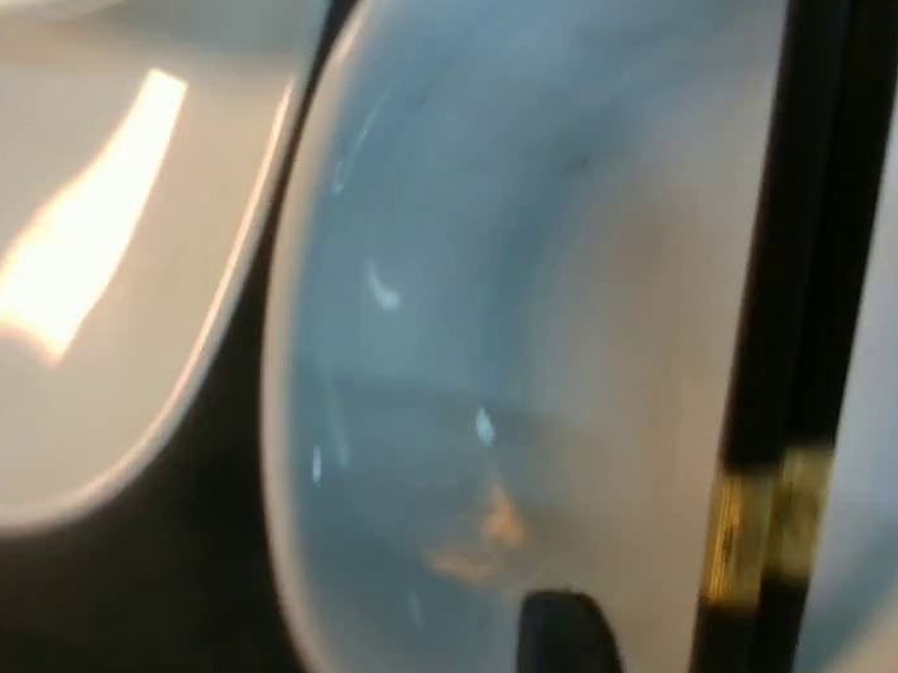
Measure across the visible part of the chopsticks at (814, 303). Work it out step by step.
Physical size ~ 1.4 cm
Edges: (744, 293), (858, 310)
Apparent size = sqrt((858 - 744)**2 + (310 - 293)**2) = 115 px
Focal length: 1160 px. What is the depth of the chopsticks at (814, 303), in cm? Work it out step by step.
Distance from the camera = focal length * physical size / apparent size = 1160 * 1.4 / 115 = 14.1 cm
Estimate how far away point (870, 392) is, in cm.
16.4
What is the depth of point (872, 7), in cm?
12.9
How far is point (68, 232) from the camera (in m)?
0.16
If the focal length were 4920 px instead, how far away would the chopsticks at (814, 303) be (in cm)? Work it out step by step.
Distance from the camera = focal length * physical size / apparent size = 4920 * 1.4 / 115 = 59.9 cm
